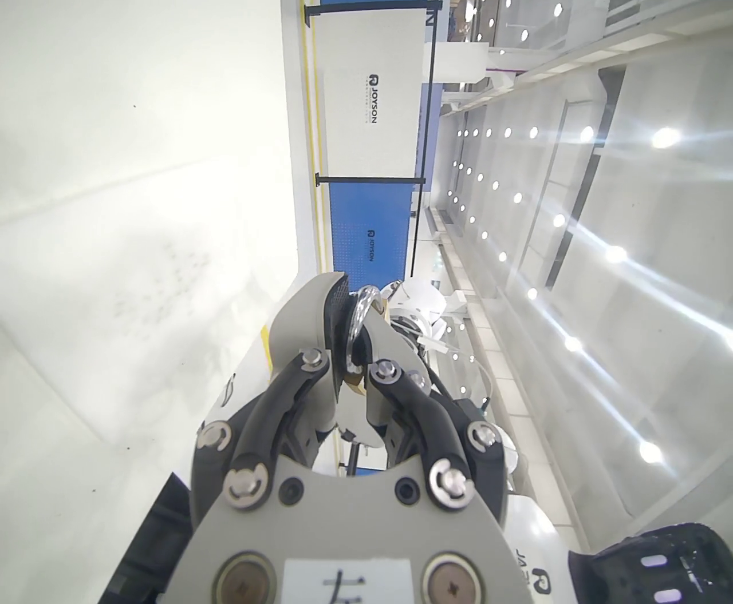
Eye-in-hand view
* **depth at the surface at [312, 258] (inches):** 136.0
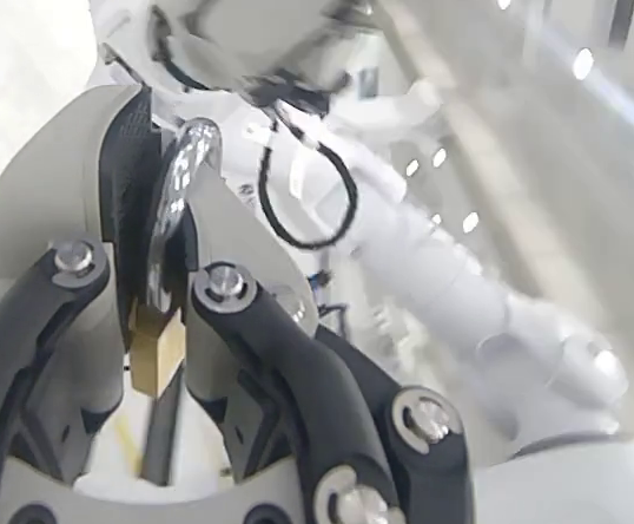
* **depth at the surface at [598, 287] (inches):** 355.5
